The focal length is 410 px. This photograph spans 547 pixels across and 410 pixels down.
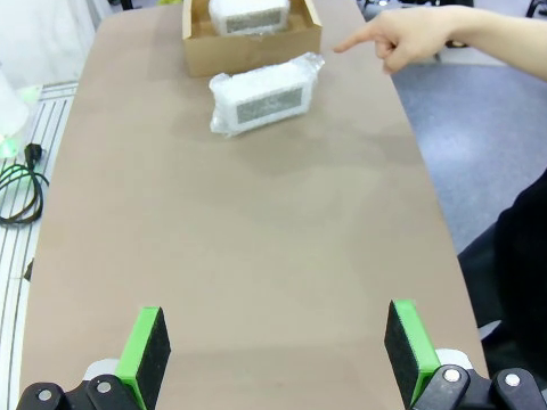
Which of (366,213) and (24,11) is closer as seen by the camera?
(366,213)

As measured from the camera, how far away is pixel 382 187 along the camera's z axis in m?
0.600

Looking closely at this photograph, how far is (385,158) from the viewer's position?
0.627 metres

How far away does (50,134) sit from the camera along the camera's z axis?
0.842 meters

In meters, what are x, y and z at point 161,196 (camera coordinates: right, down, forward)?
(-0.163, -0.012, 0.591)

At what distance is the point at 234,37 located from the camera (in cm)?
66.7

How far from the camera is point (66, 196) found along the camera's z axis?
23.30 inches

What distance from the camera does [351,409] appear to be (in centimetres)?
43.2

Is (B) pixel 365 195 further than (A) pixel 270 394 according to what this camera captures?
Yes

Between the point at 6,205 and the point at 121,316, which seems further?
the point at 6,205

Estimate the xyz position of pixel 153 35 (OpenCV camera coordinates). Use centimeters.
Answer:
(-25.7, -36.0, 81.2)

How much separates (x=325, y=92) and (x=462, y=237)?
3.813 ft

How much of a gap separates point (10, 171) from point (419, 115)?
1787 mm

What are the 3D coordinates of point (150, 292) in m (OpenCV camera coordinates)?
(-0.157, 0.113, 0.513)

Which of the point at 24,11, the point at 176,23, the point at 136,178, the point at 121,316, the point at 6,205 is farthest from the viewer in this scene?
the point at 24,11

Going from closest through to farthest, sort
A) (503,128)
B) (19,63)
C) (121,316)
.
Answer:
1. (121,316)
2. (19,63)
3. (503,128)

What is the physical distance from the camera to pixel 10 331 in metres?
0.603

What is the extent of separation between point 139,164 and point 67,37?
5.108ft

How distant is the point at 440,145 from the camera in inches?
72.52

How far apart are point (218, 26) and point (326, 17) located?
246 mm

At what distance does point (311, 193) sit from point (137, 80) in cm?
40.4

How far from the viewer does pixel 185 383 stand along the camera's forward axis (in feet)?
1.475

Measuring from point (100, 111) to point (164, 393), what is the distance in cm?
49.6
